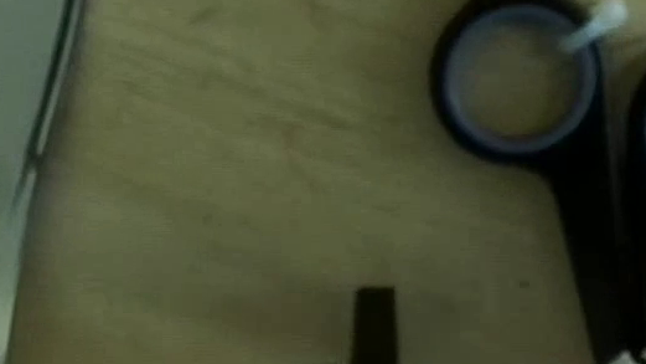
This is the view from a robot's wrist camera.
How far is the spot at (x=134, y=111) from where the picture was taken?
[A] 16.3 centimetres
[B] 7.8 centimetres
[A] 16.3 centimetres
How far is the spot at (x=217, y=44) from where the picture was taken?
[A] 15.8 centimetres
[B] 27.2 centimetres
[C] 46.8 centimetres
[A] 15.8 centimetres
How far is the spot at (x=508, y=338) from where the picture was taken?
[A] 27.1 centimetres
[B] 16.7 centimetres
[B] 16.7 centimetres
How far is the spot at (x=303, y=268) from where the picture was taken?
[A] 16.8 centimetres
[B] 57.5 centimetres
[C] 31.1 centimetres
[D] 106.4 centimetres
[A] 16.8 centimetres
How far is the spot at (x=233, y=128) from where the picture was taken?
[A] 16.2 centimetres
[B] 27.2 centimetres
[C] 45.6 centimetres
[A] 16.2 centimetres
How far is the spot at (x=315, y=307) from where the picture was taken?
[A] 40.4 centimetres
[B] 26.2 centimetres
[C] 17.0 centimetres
[C] 17.0 centimetres
